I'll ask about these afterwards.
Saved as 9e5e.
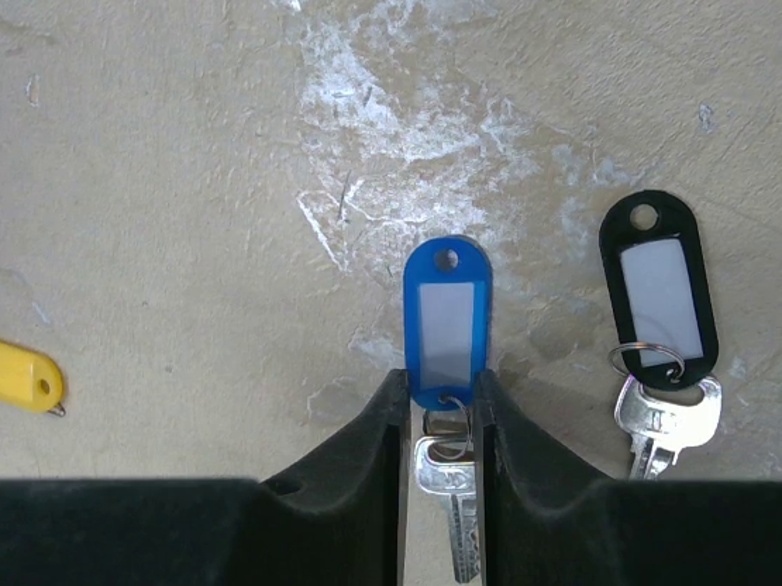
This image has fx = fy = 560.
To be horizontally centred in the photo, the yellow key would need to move right.
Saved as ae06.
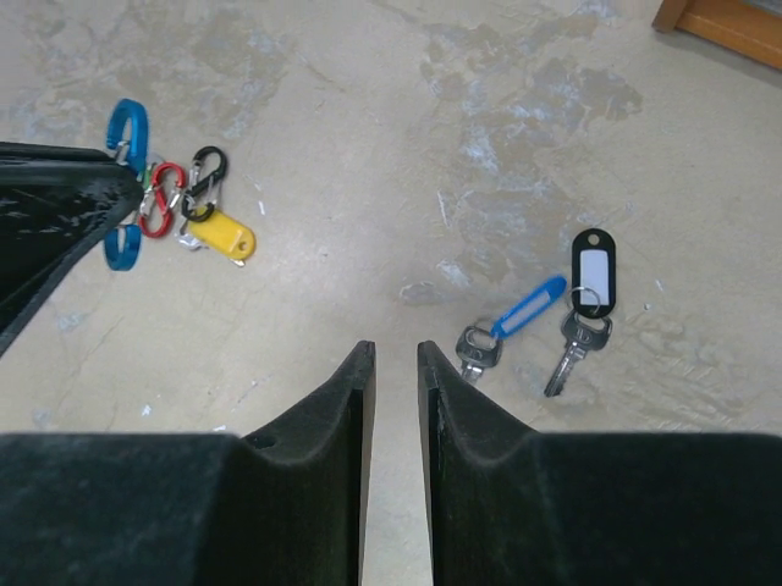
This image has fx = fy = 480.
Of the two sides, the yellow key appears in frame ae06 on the left.
